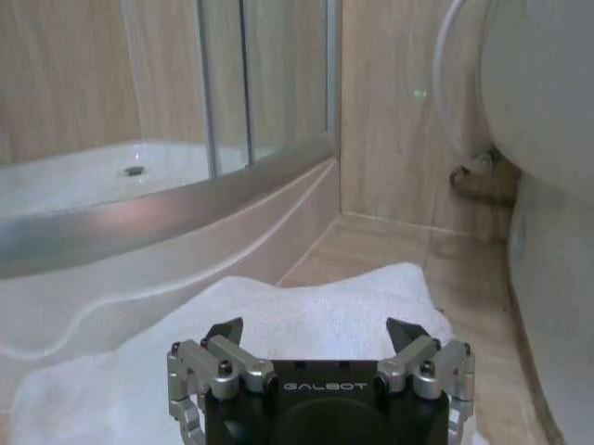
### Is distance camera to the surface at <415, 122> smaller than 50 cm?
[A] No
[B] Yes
[A]

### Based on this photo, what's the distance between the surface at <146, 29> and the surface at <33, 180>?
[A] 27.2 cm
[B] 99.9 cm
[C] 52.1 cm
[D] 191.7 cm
[C]

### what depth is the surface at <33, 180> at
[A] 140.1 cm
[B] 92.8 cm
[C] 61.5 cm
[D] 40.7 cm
[B]

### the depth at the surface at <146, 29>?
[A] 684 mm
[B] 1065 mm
[B]

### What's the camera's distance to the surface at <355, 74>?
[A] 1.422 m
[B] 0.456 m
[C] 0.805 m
[C]

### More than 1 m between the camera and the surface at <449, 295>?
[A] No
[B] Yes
[A]

